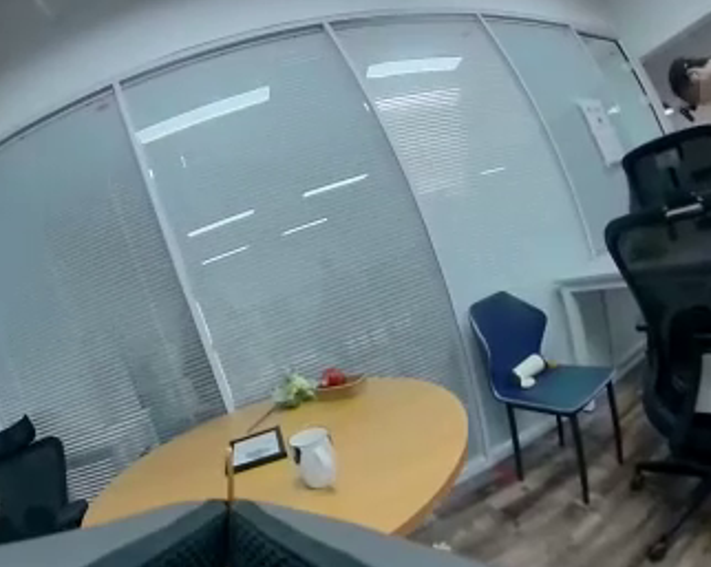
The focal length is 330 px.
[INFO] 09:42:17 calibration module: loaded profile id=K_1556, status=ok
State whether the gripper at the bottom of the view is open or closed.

The gripper appears to be closed.

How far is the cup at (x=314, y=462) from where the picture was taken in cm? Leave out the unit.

52

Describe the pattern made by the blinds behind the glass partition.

Thin horizontal stripes

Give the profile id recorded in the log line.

K_1556

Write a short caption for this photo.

Round wooden table in an office

